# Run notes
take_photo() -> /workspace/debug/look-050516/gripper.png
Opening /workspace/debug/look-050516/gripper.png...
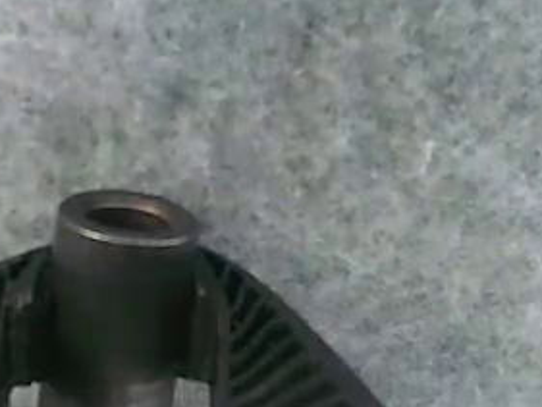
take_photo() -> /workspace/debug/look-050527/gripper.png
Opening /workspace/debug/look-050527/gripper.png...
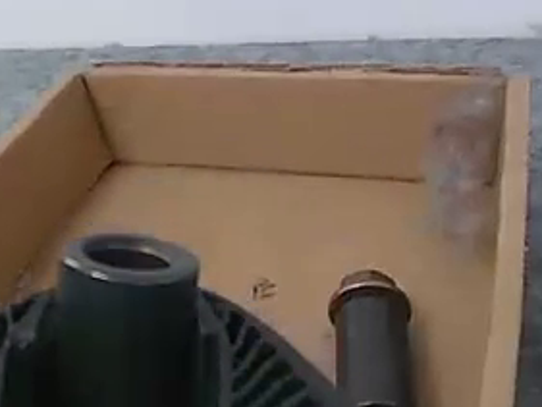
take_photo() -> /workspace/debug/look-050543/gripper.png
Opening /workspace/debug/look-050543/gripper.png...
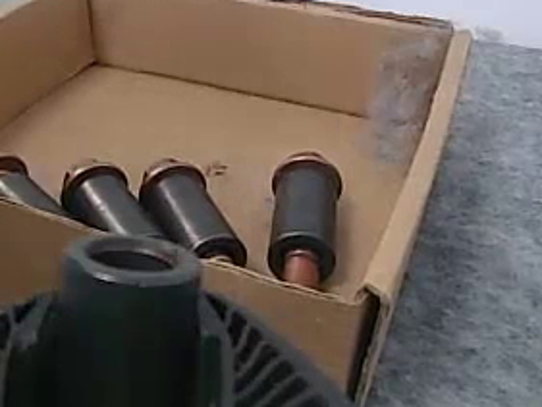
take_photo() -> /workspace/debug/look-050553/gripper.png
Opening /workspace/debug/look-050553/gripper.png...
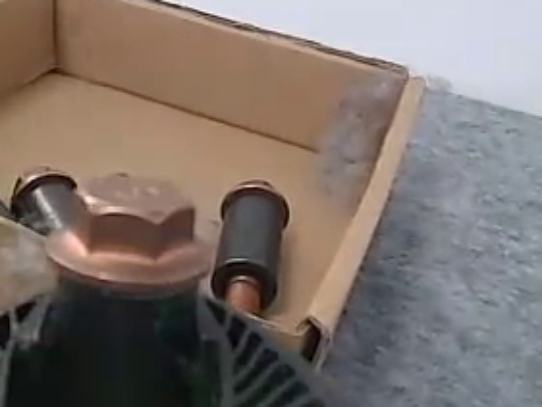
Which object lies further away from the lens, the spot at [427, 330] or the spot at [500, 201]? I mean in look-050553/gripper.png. The spot at [500, 201]
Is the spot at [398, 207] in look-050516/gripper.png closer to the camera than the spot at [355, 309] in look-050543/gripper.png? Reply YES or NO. YES
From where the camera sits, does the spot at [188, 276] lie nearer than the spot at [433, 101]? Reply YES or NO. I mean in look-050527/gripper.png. YES
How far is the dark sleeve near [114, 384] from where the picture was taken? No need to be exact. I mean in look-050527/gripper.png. Approx. 10 centimeters
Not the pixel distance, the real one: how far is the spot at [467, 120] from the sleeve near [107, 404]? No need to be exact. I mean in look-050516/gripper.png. Approx. 6 centimeters
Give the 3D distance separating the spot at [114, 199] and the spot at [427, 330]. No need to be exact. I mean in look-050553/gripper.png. Approx. 17 centimeters
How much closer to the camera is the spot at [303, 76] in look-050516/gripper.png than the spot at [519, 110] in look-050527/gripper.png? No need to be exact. 12 centimeters
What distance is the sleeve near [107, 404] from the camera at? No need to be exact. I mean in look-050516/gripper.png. Approx. 11 centimeters
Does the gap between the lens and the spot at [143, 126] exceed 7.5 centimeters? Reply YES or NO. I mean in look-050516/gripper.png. YES
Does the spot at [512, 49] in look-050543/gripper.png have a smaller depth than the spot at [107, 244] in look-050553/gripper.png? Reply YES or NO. NO
